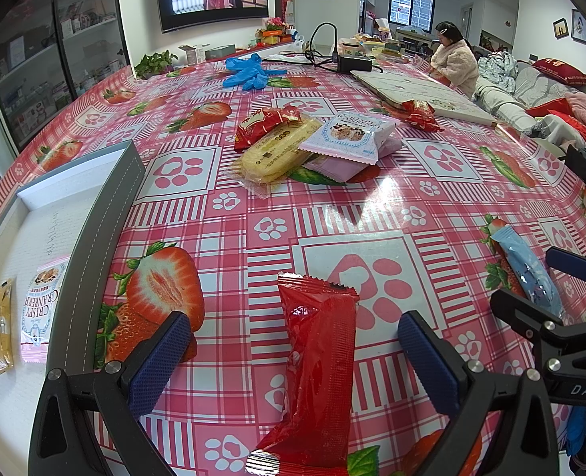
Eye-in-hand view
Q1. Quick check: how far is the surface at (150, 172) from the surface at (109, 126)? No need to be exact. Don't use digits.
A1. twenty-four centimetres

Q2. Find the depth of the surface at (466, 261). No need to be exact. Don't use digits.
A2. thirteen centimetres

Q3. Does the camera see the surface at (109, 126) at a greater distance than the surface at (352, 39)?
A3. no

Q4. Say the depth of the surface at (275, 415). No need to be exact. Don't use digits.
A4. eight centimetres

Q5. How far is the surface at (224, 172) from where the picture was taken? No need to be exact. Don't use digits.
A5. eighteen centimetres

